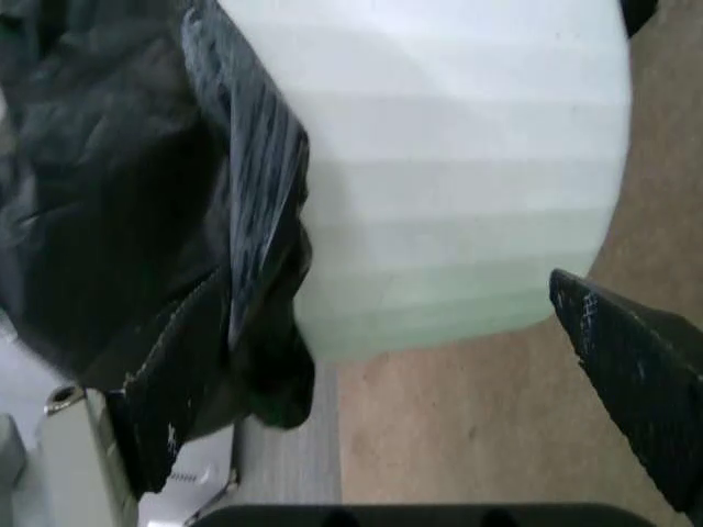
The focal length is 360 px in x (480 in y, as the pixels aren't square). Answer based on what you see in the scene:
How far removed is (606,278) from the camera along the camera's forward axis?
46.3 cm
